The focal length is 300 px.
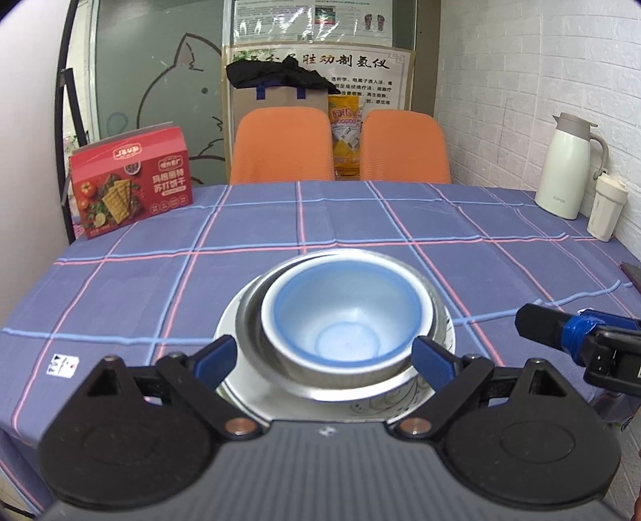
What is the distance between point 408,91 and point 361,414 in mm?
1622

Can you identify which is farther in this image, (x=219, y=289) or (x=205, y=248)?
(x=205, y=248)

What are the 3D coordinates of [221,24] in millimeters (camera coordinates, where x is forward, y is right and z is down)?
(1051, -549, -1214)

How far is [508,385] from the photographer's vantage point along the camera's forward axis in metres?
0.08

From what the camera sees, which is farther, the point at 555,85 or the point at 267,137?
the point at 267,137

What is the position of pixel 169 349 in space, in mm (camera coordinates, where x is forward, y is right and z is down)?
(238, -149, 76)

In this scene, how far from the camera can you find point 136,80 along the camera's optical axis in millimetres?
1134

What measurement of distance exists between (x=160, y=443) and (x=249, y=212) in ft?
1.58

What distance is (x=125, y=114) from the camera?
122.2cm

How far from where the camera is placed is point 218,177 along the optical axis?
1.53 metres

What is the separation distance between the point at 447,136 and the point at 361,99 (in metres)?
0.48

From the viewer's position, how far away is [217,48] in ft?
3.72

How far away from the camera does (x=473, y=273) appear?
360mm

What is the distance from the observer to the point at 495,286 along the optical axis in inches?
13.31

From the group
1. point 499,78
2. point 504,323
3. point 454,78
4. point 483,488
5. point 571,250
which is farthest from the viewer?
point 454,78

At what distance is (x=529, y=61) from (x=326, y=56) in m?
0.96

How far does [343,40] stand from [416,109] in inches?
21.25

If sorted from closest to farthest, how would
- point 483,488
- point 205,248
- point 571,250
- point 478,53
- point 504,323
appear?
point 483,488, point 504,323, point 205,248, point 571,250, point 478,53

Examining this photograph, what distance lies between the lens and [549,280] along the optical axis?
351 mm

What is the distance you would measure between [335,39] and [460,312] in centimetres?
146.7

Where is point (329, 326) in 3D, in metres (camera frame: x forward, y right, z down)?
(0.226, -0.001, 0.046)

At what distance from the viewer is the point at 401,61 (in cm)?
124.7

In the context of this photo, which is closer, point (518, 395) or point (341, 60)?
point (518, 395)
